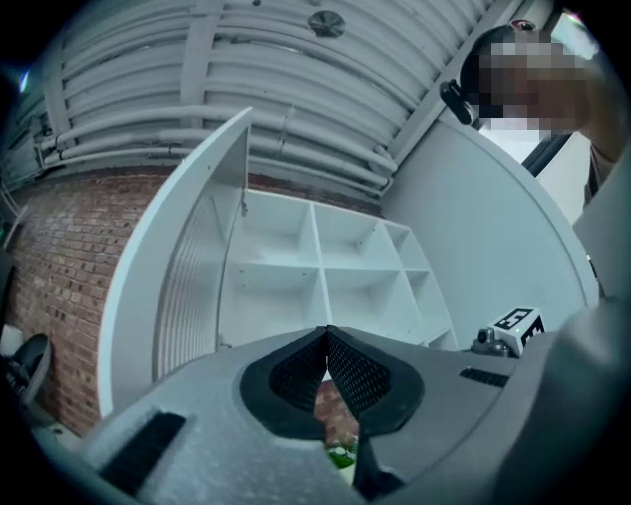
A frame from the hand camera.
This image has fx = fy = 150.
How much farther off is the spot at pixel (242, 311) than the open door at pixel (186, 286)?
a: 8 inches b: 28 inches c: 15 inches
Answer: c: 15 inches
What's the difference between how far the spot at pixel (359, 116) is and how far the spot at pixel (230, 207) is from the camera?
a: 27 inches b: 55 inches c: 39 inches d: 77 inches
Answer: a: 27 inches
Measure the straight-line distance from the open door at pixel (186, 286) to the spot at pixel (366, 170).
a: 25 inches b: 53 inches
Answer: b: 53 inches
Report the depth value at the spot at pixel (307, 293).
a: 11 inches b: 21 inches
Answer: b: 21 inches
